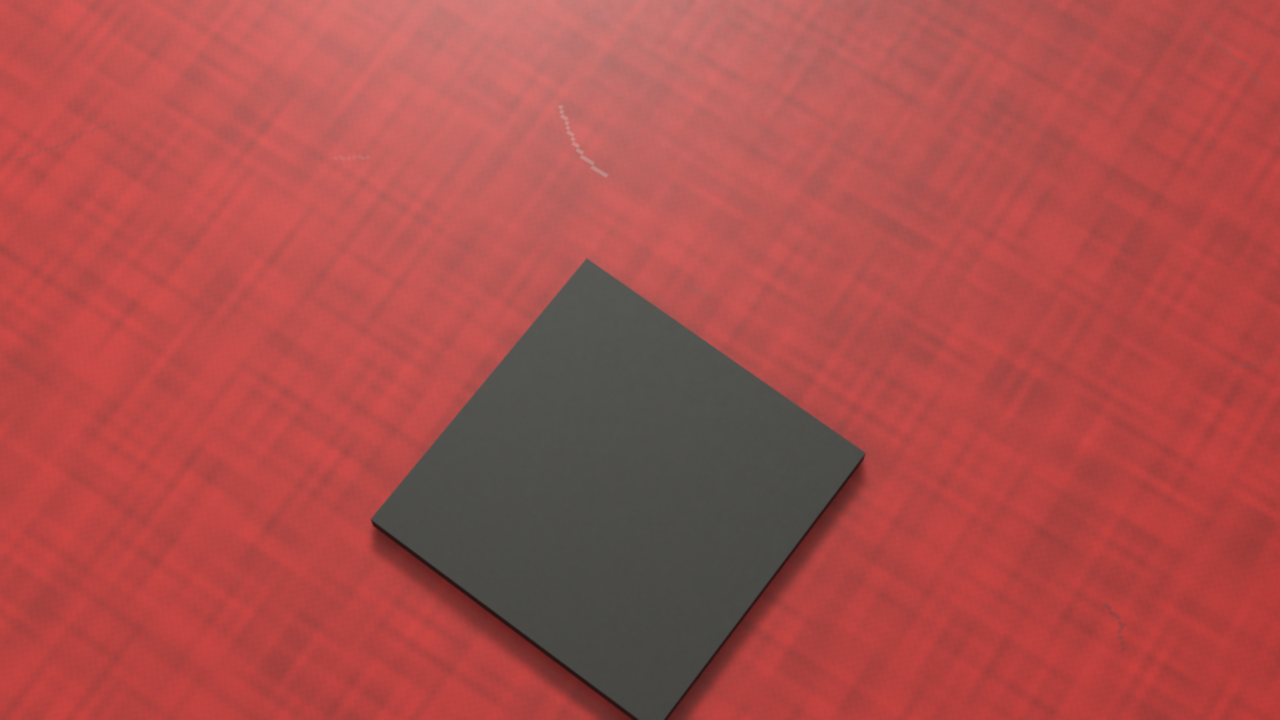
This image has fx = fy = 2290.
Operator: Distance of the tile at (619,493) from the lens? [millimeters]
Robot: ~368 millimetres
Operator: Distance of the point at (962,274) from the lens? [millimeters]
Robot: ~386 millimetres
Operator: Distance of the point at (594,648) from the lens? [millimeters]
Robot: ~359 millimetres
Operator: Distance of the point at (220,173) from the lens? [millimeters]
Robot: ~392 millimetres
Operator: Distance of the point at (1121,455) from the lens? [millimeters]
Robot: ~374 millimetres
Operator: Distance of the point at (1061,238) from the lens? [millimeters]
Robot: ~388 millimetres
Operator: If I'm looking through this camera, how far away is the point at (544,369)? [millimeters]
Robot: ~375 millimetres
